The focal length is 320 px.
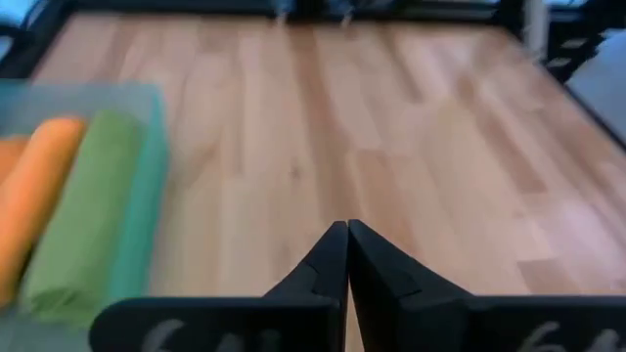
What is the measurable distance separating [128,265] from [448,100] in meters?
0.414

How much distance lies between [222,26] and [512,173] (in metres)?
0.457

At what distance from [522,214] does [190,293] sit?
32.3 centimetres

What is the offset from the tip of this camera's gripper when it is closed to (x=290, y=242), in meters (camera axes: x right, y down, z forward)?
(-0.032, 0.037, 0.168)

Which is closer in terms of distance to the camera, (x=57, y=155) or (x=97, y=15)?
(x=57, y=155)

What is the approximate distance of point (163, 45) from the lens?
445 millimetres

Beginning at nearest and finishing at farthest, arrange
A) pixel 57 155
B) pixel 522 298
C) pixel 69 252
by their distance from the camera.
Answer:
pixel 522 298
pixel 69 252
pixel 57 155

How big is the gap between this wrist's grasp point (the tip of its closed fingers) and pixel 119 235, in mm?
183

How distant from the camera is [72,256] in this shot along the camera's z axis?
0.645 ft

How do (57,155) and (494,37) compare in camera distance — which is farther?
(494,37)

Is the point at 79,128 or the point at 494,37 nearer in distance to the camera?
the point at 79,128

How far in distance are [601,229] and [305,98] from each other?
0.351 m

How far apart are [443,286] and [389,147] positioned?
0.314 metres

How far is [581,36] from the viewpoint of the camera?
1.962ft

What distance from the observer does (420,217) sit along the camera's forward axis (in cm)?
30.7

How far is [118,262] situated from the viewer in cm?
21.2

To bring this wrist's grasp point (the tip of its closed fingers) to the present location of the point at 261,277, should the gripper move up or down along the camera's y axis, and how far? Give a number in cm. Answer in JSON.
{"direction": "down", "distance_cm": 6.0}

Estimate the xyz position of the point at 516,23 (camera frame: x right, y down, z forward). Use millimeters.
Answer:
(373, -288, 580)

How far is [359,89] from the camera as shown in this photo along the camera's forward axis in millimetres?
427

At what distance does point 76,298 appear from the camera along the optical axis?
0.629 feet

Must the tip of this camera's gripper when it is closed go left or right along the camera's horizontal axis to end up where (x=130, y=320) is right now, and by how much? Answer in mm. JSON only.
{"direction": "left", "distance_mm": 31}

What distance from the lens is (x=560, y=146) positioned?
1.295ft

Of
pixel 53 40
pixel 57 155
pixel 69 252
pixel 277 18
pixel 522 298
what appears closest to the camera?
pixel 522 298

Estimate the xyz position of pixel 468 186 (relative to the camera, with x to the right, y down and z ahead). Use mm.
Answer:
(163, 7, 338)

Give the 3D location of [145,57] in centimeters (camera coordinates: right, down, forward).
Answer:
(-23.0, -16.5, 42.4)

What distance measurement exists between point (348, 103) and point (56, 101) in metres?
0.332

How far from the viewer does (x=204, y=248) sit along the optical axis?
266 mm
